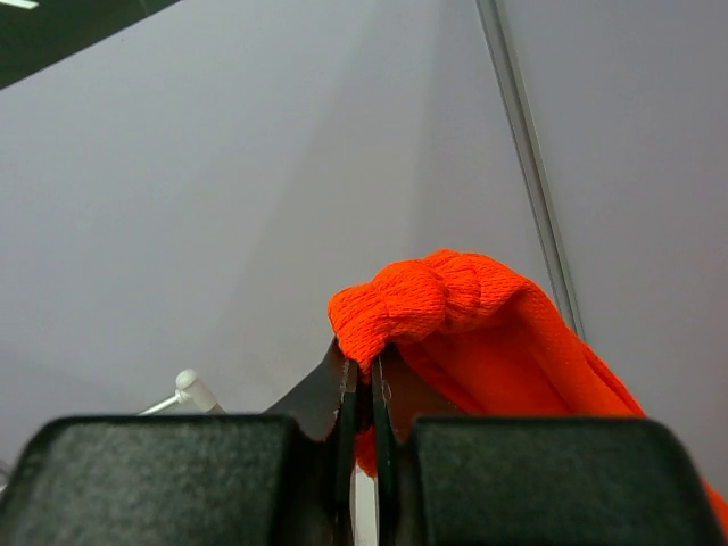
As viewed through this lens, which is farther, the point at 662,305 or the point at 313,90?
the point at 313,90

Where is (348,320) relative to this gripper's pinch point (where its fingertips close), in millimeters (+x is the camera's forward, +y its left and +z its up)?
(-31, 4, 8)

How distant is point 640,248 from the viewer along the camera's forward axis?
0.563 meters

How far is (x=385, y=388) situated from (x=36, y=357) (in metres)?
0.959

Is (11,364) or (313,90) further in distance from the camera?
(11,364)

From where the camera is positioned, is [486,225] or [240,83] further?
[486,225]

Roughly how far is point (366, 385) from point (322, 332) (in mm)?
754

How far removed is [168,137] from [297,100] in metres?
0.203

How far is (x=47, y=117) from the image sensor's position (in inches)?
25.29

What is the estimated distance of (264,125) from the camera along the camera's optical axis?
68.0 centimetres

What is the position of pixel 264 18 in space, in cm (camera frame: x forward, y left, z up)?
(61.6, 14.5, 36.2)

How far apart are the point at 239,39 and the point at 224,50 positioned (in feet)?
0.087

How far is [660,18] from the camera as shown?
1.330 ft

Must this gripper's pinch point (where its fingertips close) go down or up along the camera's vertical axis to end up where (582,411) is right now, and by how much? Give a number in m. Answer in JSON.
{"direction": "down", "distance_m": 0.024}

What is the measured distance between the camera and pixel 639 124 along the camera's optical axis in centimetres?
48.0

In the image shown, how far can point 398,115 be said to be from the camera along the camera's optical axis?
69.4 centimetres

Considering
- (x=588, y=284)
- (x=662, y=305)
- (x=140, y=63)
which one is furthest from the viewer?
(x=588, y=284)

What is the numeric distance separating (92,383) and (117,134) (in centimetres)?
48.7

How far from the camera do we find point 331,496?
0.061 meters

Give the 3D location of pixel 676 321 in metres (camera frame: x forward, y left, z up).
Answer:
(0.549, -0.383, -0.054)

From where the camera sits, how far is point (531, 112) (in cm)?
69.0

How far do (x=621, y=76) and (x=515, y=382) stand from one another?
470 mm

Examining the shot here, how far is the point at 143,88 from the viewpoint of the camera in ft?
2.094

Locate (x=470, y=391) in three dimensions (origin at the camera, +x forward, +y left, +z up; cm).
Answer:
(15.4, -3.5, -4.0)

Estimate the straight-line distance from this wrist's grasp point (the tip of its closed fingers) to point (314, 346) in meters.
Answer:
0.736

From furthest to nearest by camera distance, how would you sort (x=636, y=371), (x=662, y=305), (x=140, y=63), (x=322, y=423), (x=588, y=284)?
1. (x=588, y=284)
2. (x=636, y=371)
3. (x=140, y=63)
4. (x=662, y=305)
5. (x=322, y=423)

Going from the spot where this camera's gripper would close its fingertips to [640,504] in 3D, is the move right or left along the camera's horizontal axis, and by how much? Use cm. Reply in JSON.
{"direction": "right", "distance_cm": 2.1}
